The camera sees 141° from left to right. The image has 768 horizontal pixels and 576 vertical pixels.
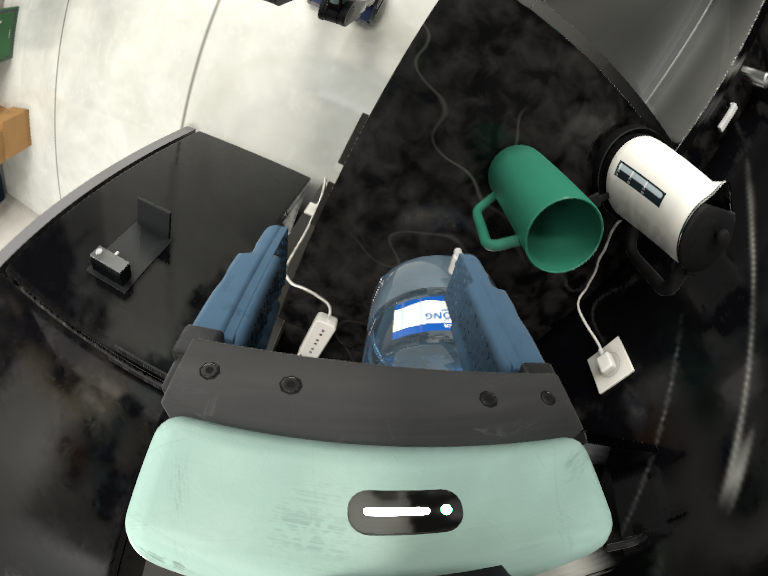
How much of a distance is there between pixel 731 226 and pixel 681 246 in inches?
4.05

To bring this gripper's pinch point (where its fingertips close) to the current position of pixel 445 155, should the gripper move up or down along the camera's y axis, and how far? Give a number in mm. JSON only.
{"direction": "up", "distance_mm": 193}

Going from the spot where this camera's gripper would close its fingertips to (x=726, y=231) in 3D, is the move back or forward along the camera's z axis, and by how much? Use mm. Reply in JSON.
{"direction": "forward", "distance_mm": 58}

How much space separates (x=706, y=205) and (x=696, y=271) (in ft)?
0.354

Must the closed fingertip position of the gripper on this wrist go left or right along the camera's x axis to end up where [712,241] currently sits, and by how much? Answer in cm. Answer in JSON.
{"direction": "right", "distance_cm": 43.2}

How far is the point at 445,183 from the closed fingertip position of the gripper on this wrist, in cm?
37.7

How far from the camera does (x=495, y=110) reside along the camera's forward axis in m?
0.391

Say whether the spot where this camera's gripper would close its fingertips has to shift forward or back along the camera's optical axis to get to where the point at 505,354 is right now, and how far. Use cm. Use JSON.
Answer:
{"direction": "back", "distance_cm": 5.8}

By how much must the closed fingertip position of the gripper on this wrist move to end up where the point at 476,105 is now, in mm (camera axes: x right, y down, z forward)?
(142, -255, 237)

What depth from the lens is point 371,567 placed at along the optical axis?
3.3 centimetres

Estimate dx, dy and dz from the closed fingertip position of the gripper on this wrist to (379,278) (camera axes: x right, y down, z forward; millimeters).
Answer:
(-3, -7, 466)

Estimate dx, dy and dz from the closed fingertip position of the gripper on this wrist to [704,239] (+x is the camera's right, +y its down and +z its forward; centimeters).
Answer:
(41.1, -5.0, 8.9)

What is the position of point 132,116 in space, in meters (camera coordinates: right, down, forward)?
(-1.321, -0.901, 1.087)

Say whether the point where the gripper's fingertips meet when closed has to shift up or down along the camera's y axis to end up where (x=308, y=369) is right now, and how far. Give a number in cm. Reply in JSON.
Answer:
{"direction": "down", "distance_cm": 2.9}

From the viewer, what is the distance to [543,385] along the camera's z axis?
0.071 meters

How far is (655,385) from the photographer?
1.212 feet

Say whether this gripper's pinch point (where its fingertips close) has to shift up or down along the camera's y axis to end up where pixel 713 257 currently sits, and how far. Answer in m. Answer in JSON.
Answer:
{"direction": "up", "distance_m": 0.030}

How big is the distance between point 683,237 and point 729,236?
0.104 metres

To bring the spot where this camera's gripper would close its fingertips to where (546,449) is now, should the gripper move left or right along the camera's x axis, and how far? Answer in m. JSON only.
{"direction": "right", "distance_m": 0.041}

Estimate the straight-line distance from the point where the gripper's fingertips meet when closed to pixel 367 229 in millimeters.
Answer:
406
